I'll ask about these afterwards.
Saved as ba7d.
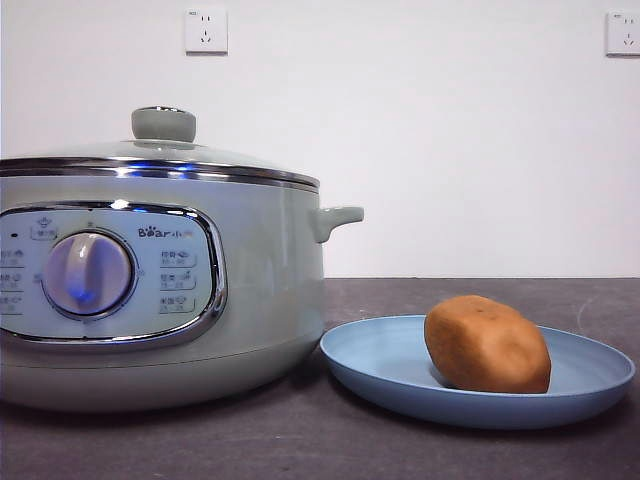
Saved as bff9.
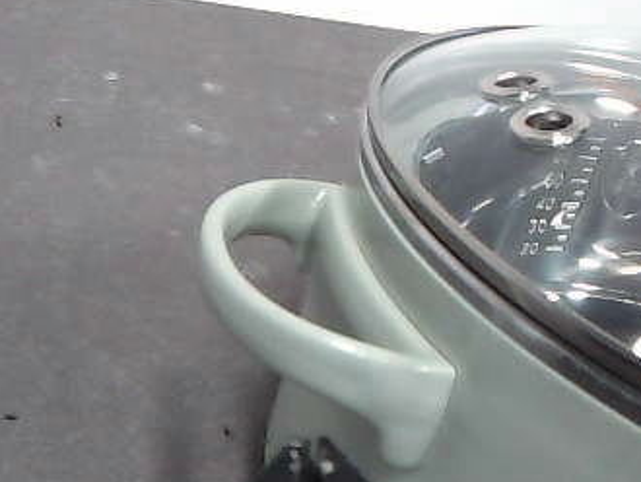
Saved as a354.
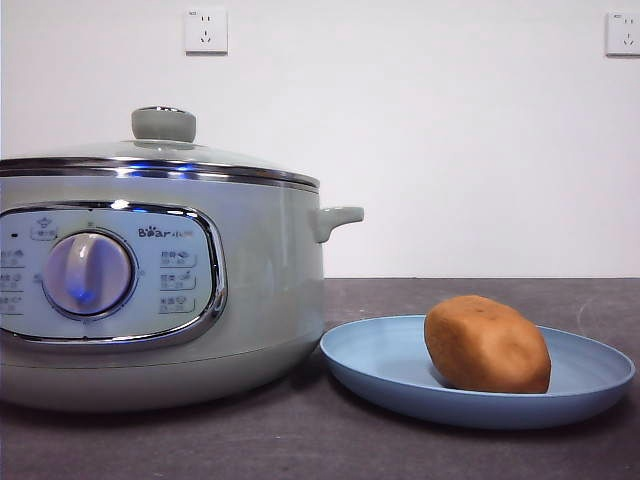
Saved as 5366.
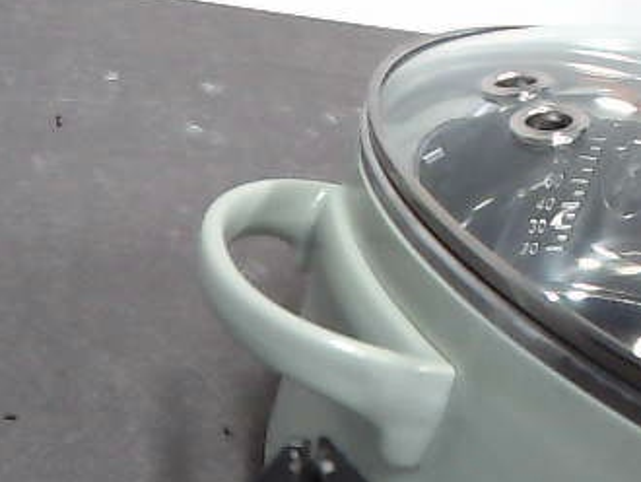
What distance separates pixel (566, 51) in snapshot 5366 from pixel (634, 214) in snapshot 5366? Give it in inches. 2.4 in
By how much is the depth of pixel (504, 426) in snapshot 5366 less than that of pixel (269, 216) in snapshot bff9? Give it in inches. 1.9 in
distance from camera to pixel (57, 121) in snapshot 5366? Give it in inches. 19.5 in
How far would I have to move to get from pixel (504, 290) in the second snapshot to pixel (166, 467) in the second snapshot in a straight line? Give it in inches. 6.4 in
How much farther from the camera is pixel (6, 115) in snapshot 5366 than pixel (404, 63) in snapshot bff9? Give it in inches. 9.4 in
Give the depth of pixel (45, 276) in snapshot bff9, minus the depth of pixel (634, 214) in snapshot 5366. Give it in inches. 2.6 in
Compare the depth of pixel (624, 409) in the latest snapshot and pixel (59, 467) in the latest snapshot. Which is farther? pixel (59, 467) in the latest snapshot
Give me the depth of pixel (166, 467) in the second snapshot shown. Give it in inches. 11.3 in
